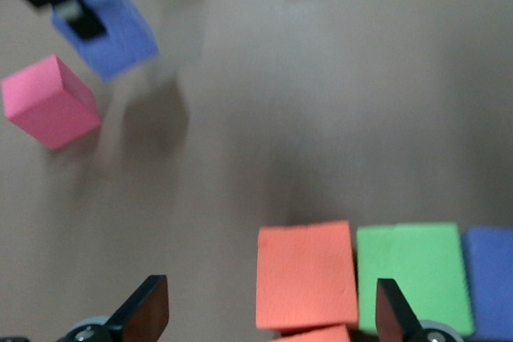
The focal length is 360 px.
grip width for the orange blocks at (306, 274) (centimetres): 6.0
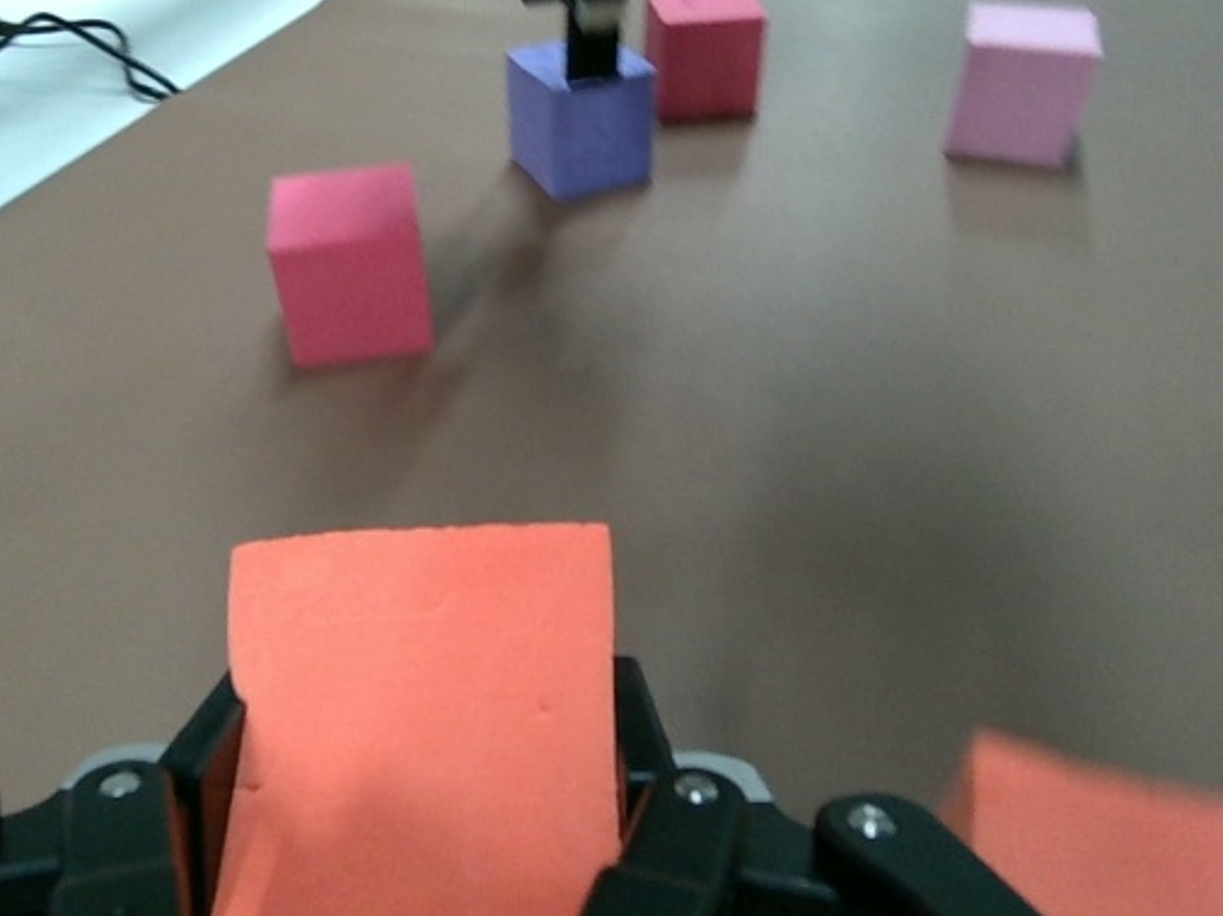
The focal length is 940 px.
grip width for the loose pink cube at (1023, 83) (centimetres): 6.2
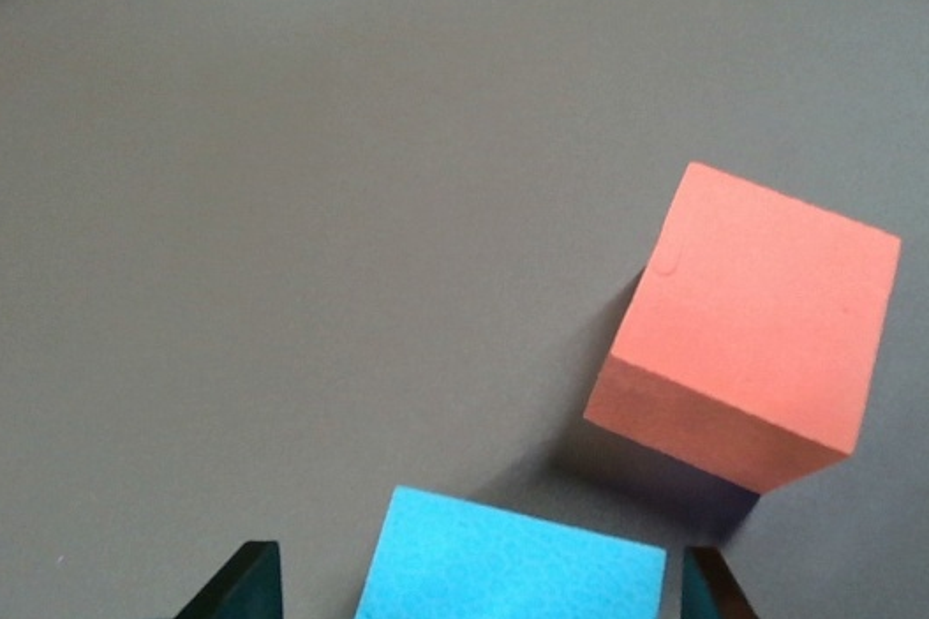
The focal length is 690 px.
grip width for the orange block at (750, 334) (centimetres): 5.9
